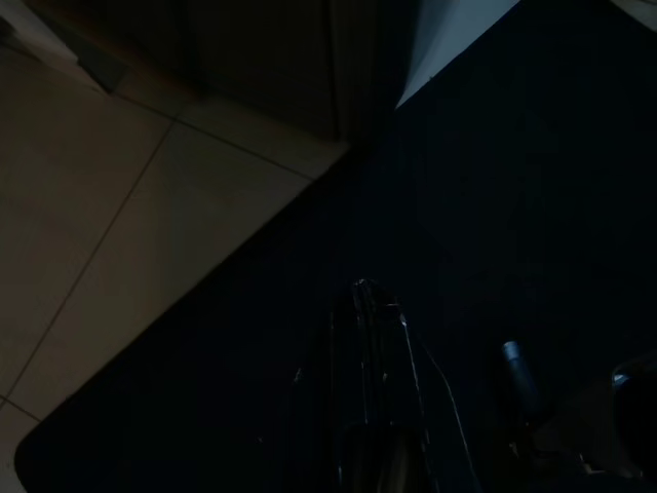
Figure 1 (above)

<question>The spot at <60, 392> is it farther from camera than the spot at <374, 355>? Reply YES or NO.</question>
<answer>YES.</answer>
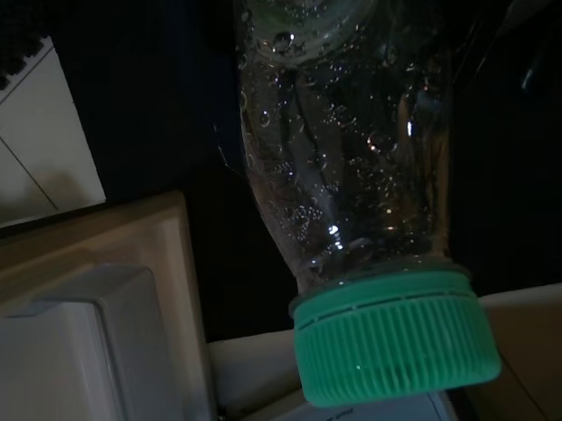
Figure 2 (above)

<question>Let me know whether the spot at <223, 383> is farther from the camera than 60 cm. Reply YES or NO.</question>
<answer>YES.</answer>
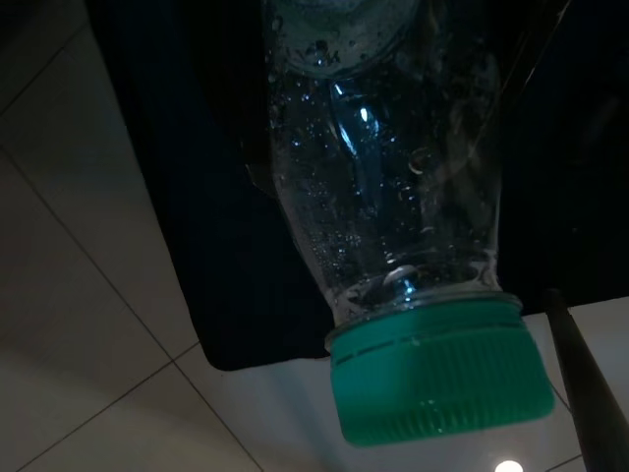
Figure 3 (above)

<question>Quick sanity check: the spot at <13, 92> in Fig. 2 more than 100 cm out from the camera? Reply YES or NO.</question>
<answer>NO.</answer>
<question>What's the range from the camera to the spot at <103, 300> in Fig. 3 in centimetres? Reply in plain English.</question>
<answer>As far as I can tell, the spot at <103, 300> in Fig. 3 is 85.4 cm from the camera.</answer>
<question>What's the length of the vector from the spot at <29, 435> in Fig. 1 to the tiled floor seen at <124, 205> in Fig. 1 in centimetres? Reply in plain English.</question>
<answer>distance from the spot at <29, 435> in Fig. 1 to the tiled floor seen at <124, 205> in Fig. 1 is roughly 46.3 cm</answer>
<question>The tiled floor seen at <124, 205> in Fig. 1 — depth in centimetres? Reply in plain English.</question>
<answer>The camera sees the tiled floor seen at <124, 205> in Fig. 1 at a depth of 82.5 cm.</answer>
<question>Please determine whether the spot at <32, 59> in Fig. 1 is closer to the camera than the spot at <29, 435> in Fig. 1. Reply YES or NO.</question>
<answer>NO.</answer>
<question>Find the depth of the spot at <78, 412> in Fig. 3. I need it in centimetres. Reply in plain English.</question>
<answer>The z-distance from the camera to the spot at <78, 412> in Fig. 3 is 92.2 cm.</answer>
